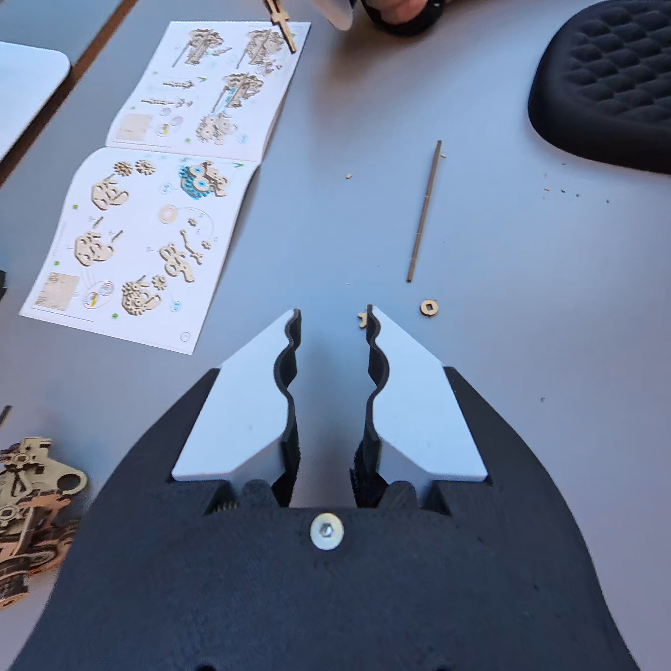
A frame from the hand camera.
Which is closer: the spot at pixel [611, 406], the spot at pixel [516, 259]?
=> The spot at pixel [611, 406].
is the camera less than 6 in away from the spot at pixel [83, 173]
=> No.
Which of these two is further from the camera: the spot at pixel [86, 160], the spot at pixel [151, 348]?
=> The spot at pixel [86, 160].
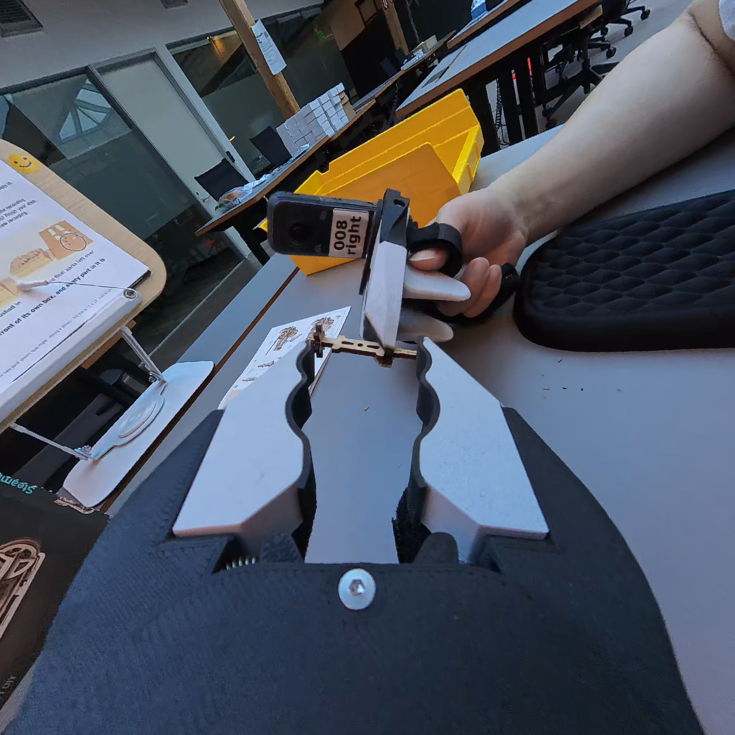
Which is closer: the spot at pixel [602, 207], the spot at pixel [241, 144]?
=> The spot at pixel [602, 207].
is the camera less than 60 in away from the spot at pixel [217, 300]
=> No.
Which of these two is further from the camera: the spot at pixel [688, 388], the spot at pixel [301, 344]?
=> The spot at pixel [688, 388].
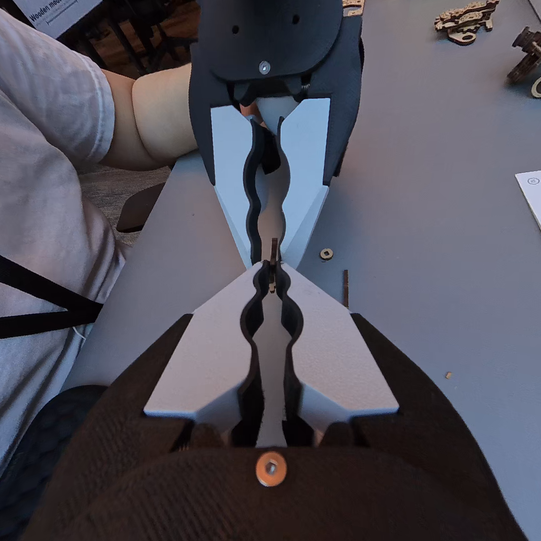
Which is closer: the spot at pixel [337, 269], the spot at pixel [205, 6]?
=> The spot at pixel [205, 6].
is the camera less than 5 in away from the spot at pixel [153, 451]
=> Yes.
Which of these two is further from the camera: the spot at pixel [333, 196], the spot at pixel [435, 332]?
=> The spot at pixel [333, 196].
